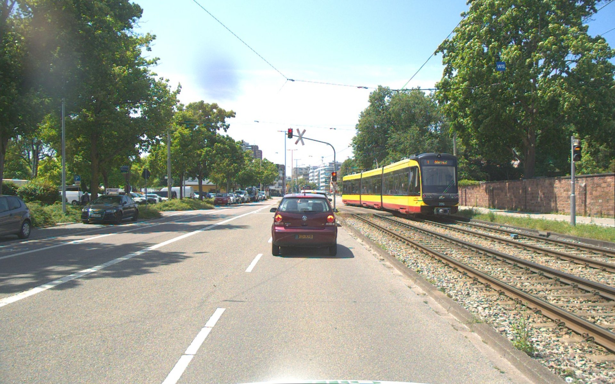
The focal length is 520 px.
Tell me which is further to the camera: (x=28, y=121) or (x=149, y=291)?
(x=28, y=121)

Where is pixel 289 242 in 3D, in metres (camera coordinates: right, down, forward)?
(-0.54, 1.19, 12.11)

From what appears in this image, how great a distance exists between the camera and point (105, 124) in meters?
31.2

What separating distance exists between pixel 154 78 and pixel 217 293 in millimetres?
25834

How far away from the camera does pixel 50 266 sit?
1076 centimetres

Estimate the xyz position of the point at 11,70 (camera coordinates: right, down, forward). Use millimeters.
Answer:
(-11783, -4414, 20224)

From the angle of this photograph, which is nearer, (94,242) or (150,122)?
(94,242)

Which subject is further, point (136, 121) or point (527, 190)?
point (527, 190)

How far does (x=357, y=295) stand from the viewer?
25.1ft

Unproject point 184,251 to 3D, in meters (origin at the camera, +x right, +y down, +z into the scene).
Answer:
(-3.26, 1.52, 13.13)

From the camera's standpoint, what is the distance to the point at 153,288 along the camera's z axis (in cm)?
812

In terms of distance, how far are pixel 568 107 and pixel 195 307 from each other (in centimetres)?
2837

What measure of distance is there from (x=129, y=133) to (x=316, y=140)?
15.9 metres

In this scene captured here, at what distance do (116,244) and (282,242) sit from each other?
5.91 meters

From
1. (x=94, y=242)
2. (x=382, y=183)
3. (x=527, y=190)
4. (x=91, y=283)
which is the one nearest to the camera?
(x=91, y=283)

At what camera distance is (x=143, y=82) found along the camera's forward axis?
100ft

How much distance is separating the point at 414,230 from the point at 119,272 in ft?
47.3

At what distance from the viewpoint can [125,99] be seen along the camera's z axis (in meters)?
31.8

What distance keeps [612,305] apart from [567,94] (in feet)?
94.0

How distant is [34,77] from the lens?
22.0 m

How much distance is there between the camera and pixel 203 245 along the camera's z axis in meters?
14.7

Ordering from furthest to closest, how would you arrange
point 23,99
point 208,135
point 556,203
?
1. point 208,135
2. point 556,203
3. point 23,99

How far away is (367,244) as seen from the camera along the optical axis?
15.9m
